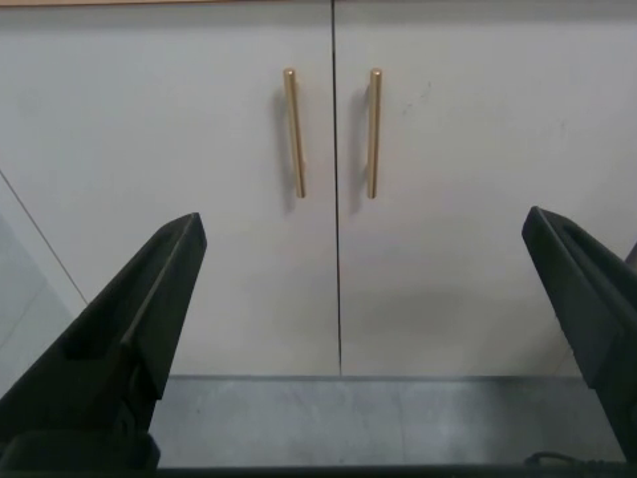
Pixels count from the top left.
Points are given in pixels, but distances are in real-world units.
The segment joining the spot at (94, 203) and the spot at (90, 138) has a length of 89 millimeters.
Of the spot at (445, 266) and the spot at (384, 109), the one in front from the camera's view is the spot at (384, 109).
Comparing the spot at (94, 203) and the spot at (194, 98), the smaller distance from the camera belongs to the spot at (194, 98).
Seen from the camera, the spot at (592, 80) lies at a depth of 390 millimeters.
